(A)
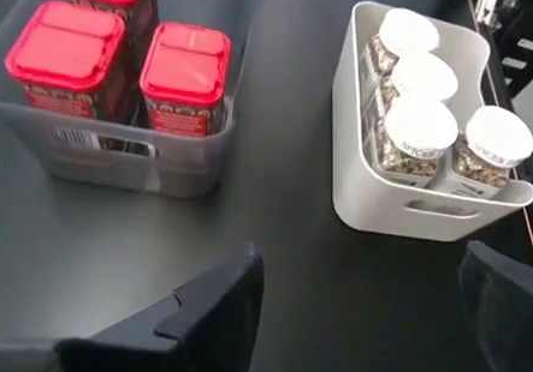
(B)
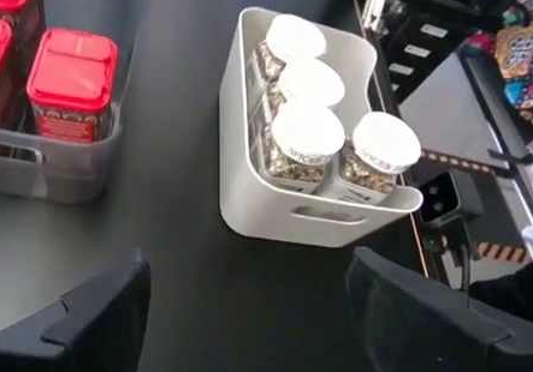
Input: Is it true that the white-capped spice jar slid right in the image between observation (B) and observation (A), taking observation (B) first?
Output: yes
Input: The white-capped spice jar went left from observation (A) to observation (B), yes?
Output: yes
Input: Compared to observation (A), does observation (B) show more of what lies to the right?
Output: yes
